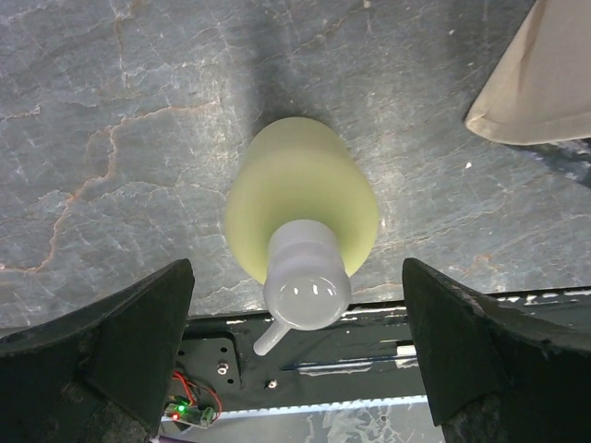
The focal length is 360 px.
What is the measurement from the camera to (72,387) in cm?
7.2

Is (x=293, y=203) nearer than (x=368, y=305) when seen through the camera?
Yes

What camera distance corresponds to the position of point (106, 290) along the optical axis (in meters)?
0.315

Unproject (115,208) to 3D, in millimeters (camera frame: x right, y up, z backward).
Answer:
(-147, 10, -284)

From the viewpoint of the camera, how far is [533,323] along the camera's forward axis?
0.275 feet

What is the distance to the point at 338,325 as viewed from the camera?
0.336 m

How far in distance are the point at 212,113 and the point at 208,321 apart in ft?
0.616

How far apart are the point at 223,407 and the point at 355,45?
1.170ft

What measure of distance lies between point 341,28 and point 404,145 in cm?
9.4

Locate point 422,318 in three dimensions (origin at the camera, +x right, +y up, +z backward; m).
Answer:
(0.042, -0.034, -0.125)

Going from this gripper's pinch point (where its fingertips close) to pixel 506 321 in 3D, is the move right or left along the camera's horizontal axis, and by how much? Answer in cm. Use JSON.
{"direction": "right", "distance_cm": 5.1}

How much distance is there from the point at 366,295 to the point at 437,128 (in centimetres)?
15.5

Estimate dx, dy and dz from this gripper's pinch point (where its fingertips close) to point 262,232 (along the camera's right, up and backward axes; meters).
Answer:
(-0.014, 0.014, -0.007)

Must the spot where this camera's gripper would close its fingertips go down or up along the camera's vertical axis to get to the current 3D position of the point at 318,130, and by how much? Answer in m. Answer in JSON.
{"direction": "up", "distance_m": 0.074}

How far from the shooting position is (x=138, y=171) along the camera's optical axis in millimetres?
273

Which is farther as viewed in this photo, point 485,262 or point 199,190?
point 485,262

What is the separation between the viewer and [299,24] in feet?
0.774

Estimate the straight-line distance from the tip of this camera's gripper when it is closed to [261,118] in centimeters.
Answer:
14.7

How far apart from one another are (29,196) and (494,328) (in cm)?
32.5

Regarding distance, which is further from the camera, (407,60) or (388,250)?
(388,250)

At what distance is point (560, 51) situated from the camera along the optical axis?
0.681ft

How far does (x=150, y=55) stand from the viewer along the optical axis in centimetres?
24.0

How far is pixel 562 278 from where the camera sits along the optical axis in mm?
326

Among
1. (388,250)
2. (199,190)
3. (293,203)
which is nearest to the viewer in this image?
(293,203)

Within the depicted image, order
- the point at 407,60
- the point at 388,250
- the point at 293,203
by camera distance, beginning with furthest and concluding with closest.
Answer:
the point at 388,250, the point at 407,60, the point at 293,203

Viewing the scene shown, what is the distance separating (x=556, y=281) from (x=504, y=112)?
0.177 metres

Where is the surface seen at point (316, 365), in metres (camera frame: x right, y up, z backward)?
(0.015, -0.142, -0.352)
